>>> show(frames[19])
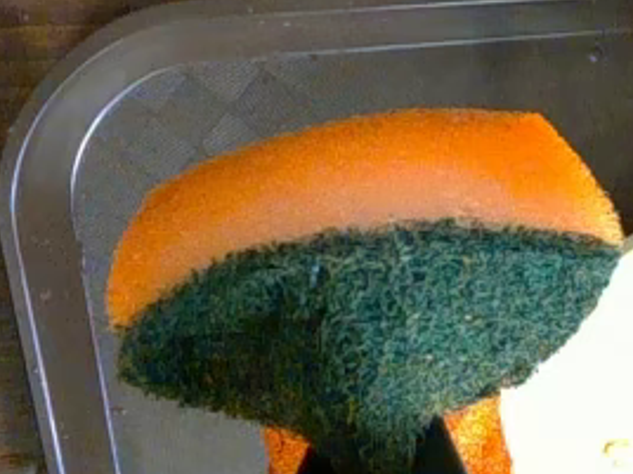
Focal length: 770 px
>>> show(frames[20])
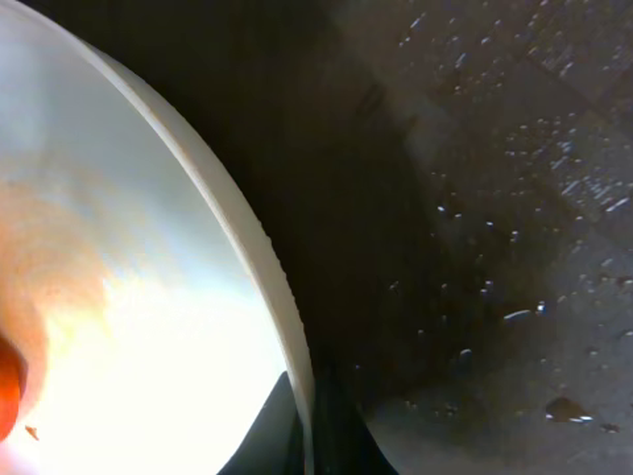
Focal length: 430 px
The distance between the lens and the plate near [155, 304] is 11.4 centimetres.
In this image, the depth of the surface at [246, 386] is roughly 10.8 centimetres.
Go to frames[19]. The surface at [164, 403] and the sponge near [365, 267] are 15.3 centimetres apart.
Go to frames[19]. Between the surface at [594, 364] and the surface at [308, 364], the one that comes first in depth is the surface at [308, 364].
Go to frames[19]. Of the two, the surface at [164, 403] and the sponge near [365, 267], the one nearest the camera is the sponge near [365, 267].
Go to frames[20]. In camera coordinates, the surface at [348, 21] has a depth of 8.2 centimetres.
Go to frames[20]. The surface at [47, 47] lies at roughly 10.4 centimetres from the camera.
